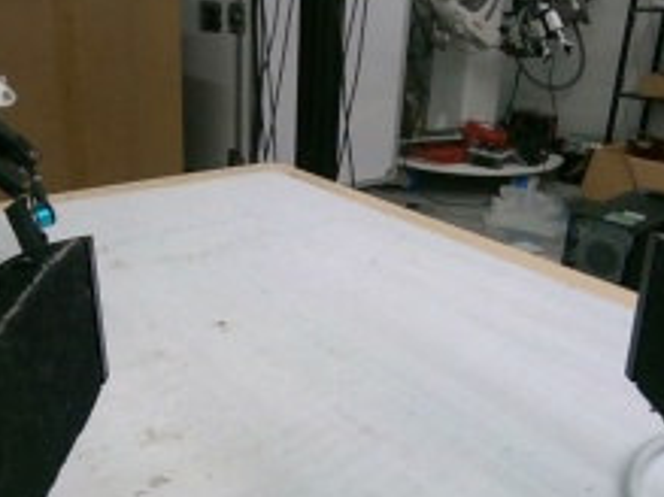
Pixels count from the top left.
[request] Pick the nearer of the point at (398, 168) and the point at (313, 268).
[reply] The point at (313, 268)
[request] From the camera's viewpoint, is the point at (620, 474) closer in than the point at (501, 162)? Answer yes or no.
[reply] Yes
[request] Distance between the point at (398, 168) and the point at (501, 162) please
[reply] 0.47m
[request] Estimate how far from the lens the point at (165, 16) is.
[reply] 2.01m
